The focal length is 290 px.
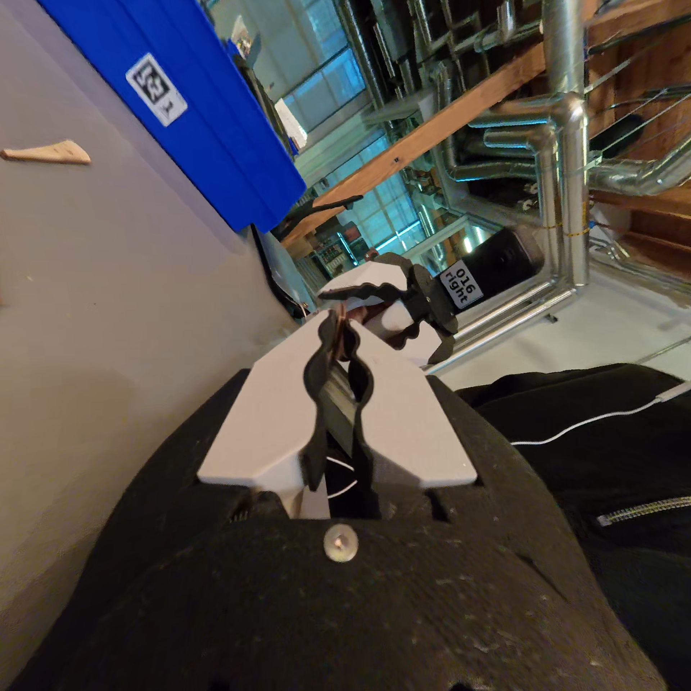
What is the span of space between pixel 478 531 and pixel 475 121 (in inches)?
142.83

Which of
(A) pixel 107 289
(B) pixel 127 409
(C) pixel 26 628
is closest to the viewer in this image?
(C) pixel 26 628

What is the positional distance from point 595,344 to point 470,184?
2.659 meters

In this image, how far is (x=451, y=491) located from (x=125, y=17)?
0.389m

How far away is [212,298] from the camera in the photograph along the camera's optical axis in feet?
0.721

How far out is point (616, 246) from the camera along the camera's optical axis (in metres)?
2.664

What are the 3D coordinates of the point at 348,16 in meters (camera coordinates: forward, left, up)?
(4.548, -0.042, 5.163)

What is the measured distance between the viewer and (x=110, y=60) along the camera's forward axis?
245mm

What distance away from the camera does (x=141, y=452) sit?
4.32 inches

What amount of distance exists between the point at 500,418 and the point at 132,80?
465 mm

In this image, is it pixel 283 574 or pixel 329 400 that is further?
pixel 329 400

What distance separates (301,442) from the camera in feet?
0.235

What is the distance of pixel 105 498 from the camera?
0.092 m

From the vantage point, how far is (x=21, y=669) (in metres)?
0.062

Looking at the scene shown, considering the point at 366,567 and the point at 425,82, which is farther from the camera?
the point at 425,82

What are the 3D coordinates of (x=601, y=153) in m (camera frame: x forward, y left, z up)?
(2.165, -1.915, 1.437)

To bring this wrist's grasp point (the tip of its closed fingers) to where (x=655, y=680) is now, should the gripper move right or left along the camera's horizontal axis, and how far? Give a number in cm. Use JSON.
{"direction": "right", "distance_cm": 4.3}

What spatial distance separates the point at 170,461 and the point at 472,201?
15.139 ft

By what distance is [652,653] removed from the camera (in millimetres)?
145

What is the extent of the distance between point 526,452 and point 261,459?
269mm

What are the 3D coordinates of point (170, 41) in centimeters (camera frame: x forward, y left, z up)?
(24.1, 14.5, 25.3)

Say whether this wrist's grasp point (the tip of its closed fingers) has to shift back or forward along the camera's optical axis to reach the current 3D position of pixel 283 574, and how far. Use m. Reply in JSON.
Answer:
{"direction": "back", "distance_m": 0.106}

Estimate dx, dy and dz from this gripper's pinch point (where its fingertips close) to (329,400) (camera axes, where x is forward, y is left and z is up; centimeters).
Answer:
(12.5, 1.5, -6.7)

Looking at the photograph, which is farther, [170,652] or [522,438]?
[522,438]

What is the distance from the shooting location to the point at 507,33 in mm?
2129

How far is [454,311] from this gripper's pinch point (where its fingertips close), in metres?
0.174

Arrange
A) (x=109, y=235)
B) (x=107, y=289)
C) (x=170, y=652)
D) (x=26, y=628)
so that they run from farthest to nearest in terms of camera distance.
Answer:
(x=109, y=235) > (x=107, y=289) > (x=26, y=628) > (x=170, y=652)
